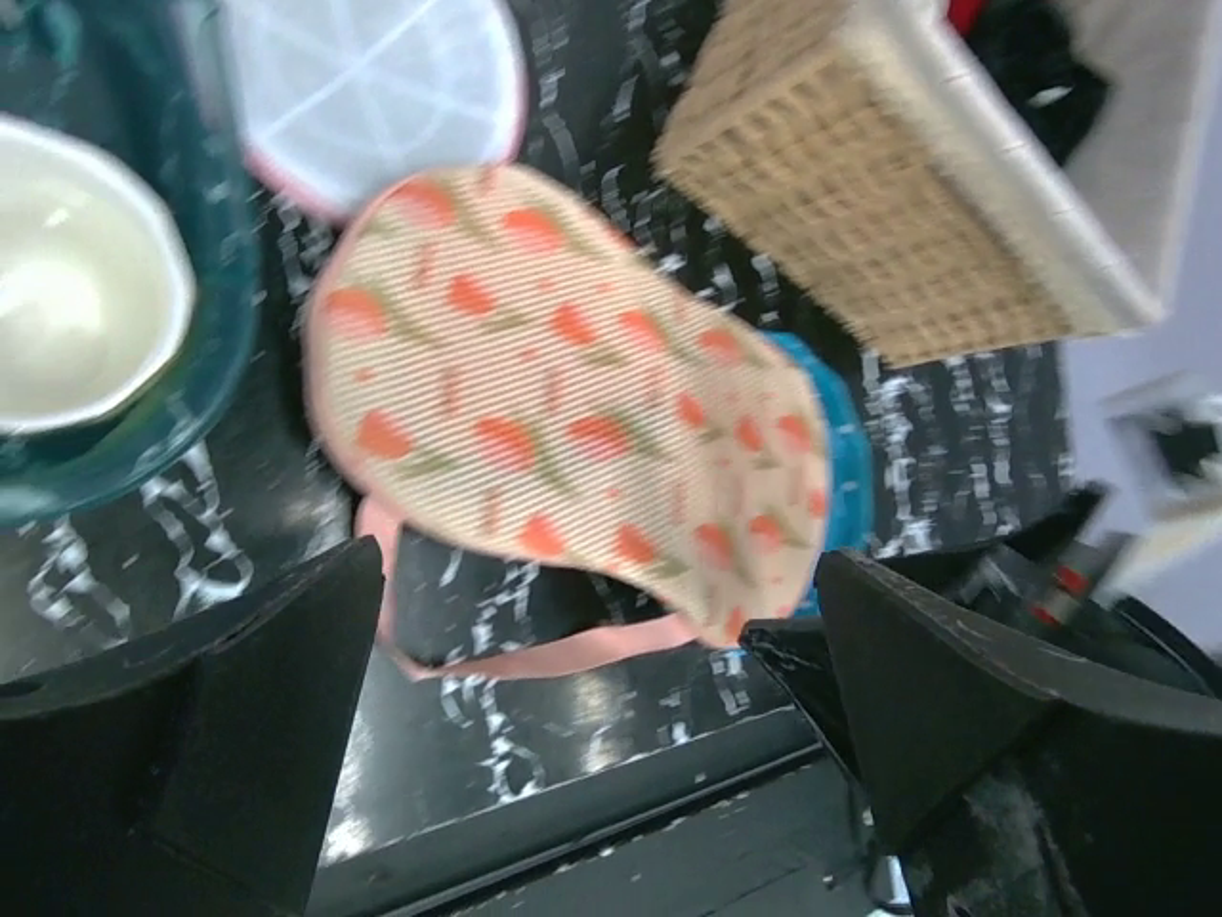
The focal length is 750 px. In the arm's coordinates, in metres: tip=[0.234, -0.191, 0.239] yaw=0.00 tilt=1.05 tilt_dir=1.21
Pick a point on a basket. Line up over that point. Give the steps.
Basket: at (846, 134)
Spot straight below the gripper: (344, 539)
Gap right in the picture ~ 0.211 m
Gap up in the picture ~ 0.209 m
Picture right, in the arm's axes = (cos(yaw), sin(yaw)) = (cos(0.00), sin(0.00)) = (1.000, 0.000)
Picture up, in the arm's axes = (-sin(yaw), cos(yaw)) = (0.000, 1.000)
Move = gap right * picture right + gap up * picture up = 0.211 * (1.000, 0.000) + 0.209 * (0.000, 1.000) = (0.211, 0.209) m
Target = tip + move = (0.234, -0.191) + (0.211, 0.209) = (0.445, 0.018) m
Length of the move = sqrt(0.211**2 + 0.209**2) = 0.297 m
Lined up before moving (within 0.02 m)? 0.297 >= 0.02, so no
